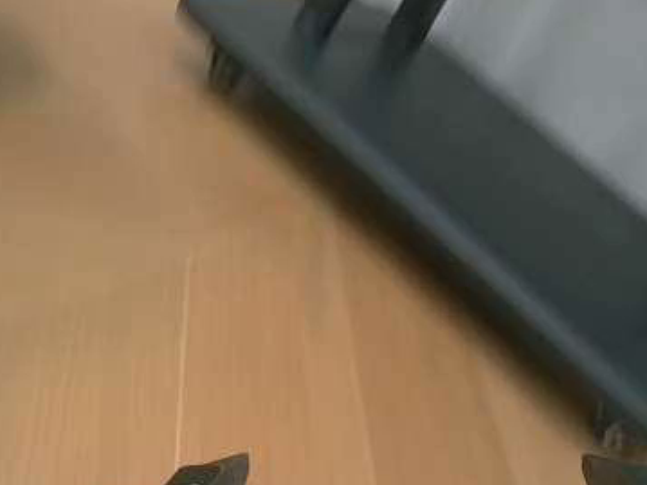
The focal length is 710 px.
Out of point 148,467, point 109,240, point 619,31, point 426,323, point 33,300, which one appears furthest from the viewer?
point 619,31

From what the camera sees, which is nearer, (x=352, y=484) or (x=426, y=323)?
(x=352, y=484)

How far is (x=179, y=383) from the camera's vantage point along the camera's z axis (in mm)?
440

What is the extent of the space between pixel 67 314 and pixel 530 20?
0.756 m

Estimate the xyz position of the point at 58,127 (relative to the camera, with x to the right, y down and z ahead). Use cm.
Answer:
(-21.0, -9.1, 59.0)

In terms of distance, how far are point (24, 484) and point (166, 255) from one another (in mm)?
209

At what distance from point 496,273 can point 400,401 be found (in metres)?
0.138

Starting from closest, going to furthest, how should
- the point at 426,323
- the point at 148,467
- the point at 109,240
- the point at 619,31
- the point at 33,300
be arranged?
the point at 148,467
the point at 33,300
the point at 109,240
the point at 426,323
the point at 619,31

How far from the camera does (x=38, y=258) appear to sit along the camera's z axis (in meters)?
0.470

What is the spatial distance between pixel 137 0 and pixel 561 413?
2.089 feet

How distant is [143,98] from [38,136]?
130 millimetres

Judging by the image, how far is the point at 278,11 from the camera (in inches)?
32.26

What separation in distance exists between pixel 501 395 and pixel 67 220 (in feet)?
1.187

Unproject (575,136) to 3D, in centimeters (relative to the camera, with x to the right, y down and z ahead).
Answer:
(34.3, -14.4, 94.4)

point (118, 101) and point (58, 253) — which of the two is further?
point (118, 101)

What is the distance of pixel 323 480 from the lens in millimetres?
429

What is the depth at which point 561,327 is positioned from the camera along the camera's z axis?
1.791 feet

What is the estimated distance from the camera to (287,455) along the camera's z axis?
432 mm

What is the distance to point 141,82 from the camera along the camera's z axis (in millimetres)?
699

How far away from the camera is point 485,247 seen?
58.7cm

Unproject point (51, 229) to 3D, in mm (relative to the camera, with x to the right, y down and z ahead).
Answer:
(-184, -7, 496)

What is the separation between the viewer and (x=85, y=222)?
20.38 inches
